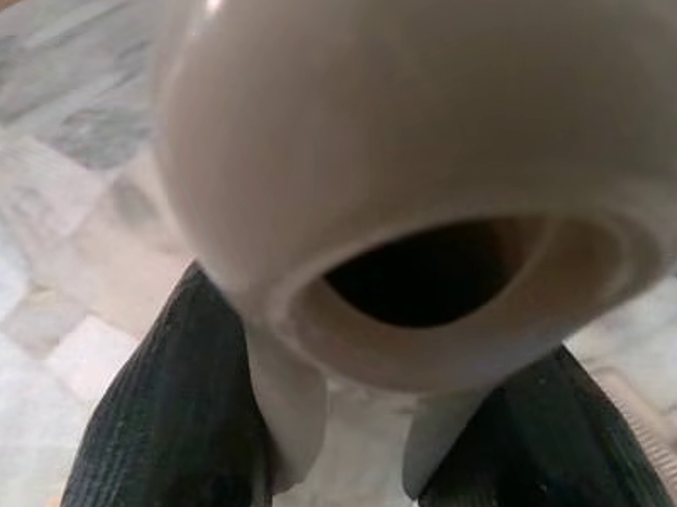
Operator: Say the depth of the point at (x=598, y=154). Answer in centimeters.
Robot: 4.9 cm.
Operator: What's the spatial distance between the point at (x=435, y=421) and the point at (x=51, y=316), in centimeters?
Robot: 106.8 cm.
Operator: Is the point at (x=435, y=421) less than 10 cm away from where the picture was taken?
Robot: Yes.
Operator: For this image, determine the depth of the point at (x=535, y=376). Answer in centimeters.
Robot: 7.0 cm.
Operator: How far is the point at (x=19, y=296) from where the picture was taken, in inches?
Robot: 41.8 in.
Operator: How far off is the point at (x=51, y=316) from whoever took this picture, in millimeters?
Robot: 1028 mm.
